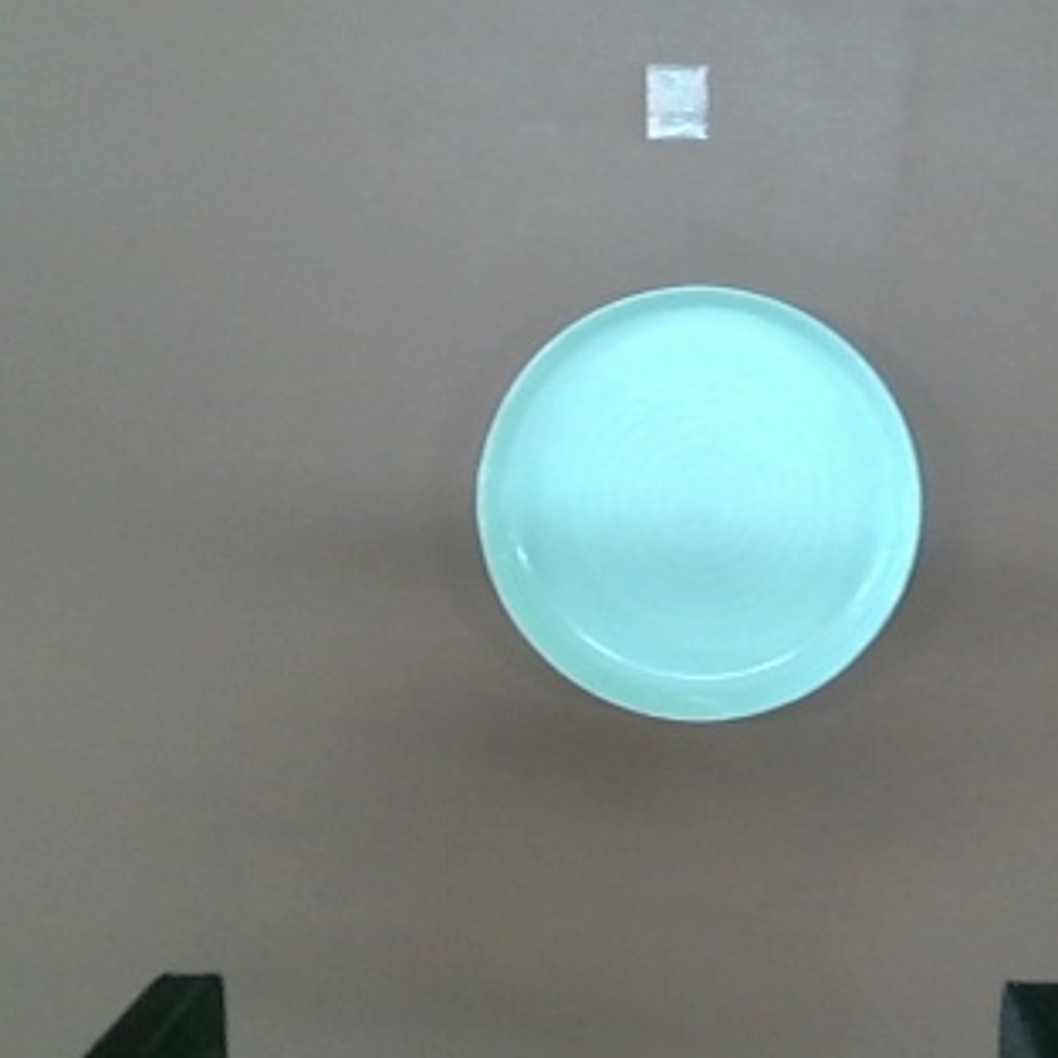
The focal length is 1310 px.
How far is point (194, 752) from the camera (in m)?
0.59
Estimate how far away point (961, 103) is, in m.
0.53
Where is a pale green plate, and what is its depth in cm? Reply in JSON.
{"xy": [701, 481], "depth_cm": 56.2}
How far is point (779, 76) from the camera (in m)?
0.53
